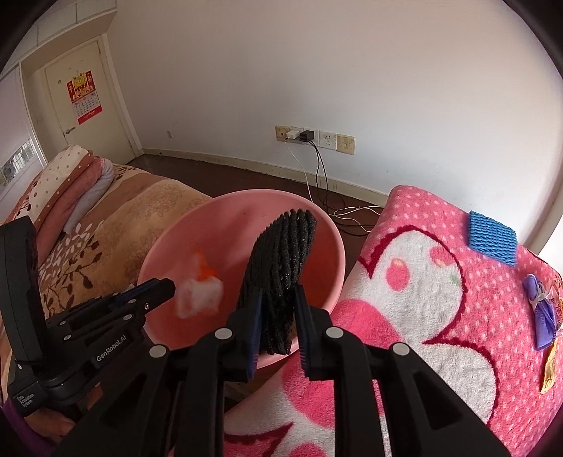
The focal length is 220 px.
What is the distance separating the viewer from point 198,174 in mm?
1538

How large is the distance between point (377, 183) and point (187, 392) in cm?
102.4

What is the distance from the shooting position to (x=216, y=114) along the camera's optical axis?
47.69 inches

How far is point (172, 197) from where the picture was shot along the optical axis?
12.83 inches

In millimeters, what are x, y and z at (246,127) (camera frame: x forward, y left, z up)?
(1150, 197, 659)

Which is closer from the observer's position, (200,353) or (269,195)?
(200,353)

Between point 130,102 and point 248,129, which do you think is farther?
point 130,102

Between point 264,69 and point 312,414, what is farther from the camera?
point 264,69

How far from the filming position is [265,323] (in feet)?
0.36

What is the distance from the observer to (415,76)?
48.2 cm

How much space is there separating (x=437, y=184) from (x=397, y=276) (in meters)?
0.79

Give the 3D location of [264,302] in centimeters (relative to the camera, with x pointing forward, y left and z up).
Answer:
(11.1, 0.8, -3.4)

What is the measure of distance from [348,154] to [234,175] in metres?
0.80

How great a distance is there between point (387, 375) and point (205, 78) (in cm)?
151.6

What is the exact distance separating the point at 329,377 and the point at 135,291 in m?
0.17

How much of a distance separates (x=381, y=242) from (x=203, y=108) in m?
1.52

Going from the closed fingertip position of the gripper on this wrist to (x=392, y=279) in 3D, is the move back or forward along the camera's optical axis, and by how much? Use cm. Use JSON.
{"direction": "forward", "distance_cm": 5.7}

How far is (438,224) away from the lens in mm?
214

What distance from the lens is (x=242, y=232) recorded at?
0.31 meters

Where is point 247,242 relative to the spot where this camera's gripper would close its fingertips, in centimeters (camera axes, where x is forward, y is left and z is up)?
(19.6, 5.0, 3.1)

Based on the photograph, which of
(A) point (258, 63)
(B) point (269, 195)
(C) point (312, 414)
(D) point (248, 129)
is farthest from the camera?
(D) point (248, 129)

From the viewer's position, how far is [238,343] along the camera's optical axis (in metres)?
0.07

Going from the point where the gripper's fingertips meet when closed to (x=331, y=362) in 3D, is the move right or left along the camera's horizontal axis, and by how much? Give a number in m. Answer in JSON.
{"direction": "right", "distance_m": 0.017}

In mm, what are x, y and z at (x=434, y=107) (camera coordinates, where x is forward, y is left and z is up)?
(518, -547, 467)

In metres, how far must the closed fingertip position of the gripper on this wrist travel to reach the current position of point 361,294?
0.08

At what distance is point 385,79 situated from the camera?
0.56 meters

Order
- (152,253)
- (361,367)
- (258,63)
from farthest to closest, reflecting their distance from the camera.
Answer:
1. (258,63)
2. (152,253)
3. (361,367)
